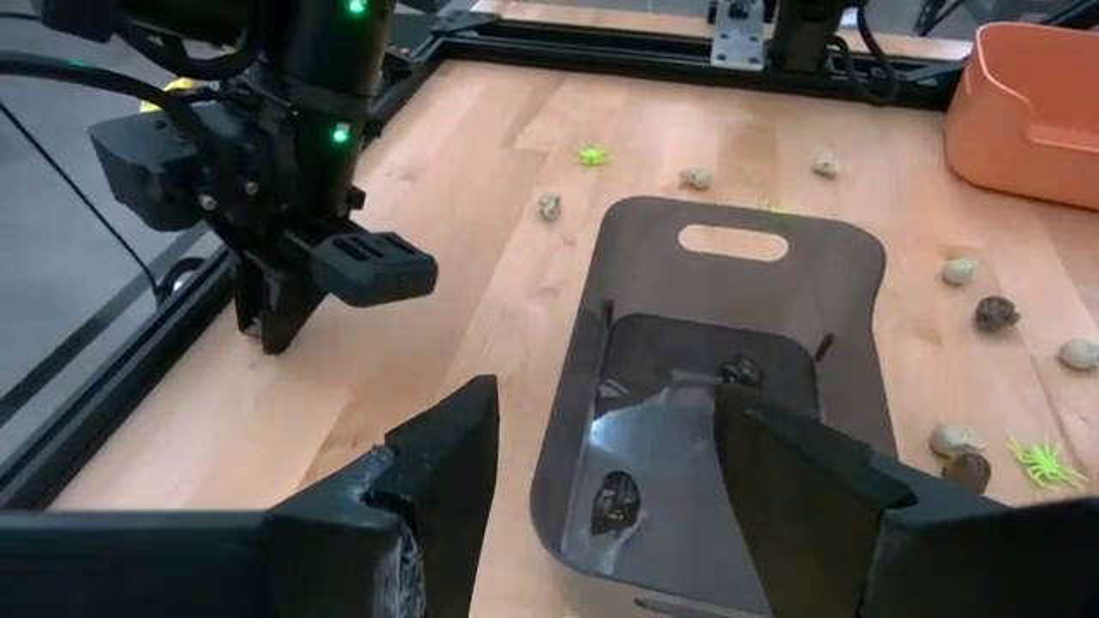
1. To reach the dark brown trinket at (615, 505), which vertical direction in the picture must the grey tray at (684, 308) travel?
down
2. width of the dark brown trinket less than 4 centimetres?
Yes
